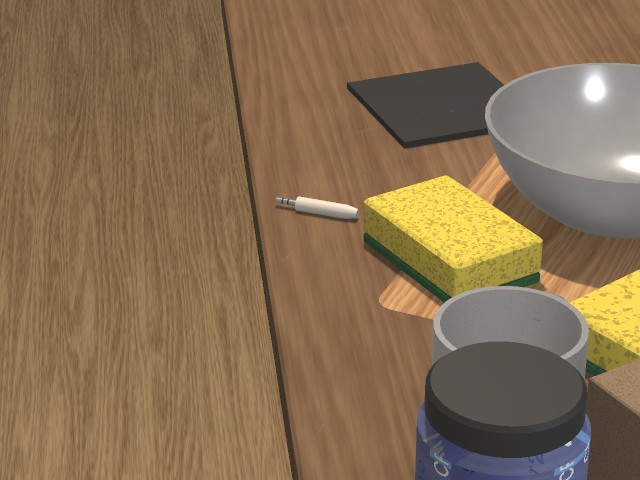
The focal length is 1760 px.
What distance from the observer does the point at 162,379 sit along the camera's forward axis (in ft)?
7.195

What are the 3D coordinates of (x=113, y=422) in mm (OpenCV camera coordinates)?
(-248, 219, 2112)

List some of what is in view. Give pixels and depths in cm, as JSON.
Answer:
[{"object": "jar", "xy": [503, 416], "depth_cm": 67.8}, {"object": "plug", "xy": [321, 207], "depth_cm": 106.3}]

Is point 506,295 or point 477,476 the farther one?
point 506,295

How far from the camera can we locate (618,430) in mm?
743

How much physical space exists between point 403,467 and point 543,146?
323 mm

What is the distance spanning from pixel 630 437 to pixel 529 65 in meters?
0.568

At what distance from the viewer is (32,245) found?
8.164 ft

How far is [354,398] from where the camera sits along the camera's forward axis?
89.7 centimetres

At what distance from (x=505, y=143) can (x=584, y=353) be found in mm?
264

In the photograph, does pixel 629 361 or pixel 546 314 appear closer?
pixel 546 314

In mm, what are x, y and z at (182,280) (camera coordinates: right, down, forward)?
(-188, 55, 2404)

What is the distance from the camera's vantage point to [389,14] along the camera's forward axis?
1350 mm

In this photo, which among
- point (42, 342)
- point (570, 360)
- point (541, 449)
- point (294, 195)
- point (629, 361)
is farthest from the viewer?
point (42, 342)

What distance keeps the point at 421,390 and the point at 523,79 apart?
0.272m

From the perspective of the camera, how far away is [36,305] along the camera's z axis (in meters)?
2.347

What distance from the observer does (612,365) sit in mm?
900

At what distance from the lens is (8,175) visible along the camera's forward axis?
8.783 ft
